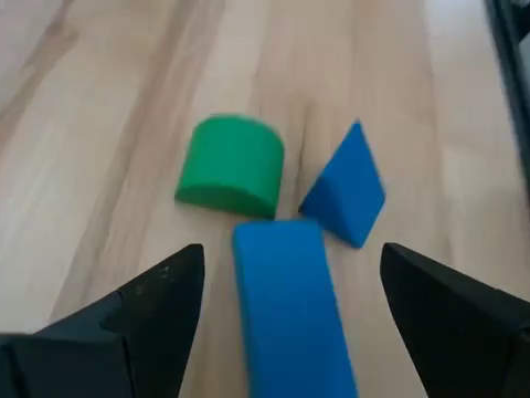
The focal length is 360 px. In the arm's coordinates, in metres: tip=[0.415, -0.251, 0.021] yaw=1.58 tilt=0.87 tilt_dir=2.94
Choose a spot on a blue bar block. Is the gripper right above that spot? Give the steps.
Blue bar block: pixel (299, 365)
Where the gripper would land: (285, 269)
Offset right in the image ≈ 0.004 m
Offset up in the image ≈ -0.028 m
Image right, in the arm's axes = (cos(yaw), sin(yaw)) = (cos(1.58), sin(1.58)) = (-0.009, 1.000)
Image up, in the arm's axes = (-sin(yaw), cos(yaw)) = (-1.000, -0.009)
Move = offset right * image right + offset up * image up = 0.004 * (-0.009, 1.000) + (-0.028) * (-1.000, -0.009) = (0.028, 0.004) m
Target = tip + move = (0.415, -0.251) + (0.028, 0.004) = (0.443, -0.247) m
Length of the move = sqrt(0.028^2 + 0.004^2) = 0.028 m
Lined up (within 0.02 m)? 0.028 >= 0.02, so no
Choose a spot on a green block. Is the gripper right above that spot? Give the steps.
Green block: pixel (233, 167)
Where the gripper would land: (285, 269)
Offset right in the image ≈ -0.019 m
Offset up in the image ≈ 0.033 m
Image right, in the arm's axes = (cos(yaw), sin(yaw)) = (cos(1.58), sin(1.58)) = (-0.009, 1.000)
Image up, in the arm's axes = (-sin(yaw), cos(yaw)) = (-1.000, -0.009)
Move = offset right * image right + offset up * image up = -0.019 * (-0.009, 1.000) + 0.033 * (-1.000, -0.009) = (-0.033, -0.019) m
Target = tip + move = (0.415, -0.251) + (-0.033, -0.019) = (0.382, -0.270) m
Length of the move = sqrt((-0.033)^2 + (-0.019)^2) = 0.038 m
Lined up (within 0.02 m)? 0.038 >= 0.02, so no
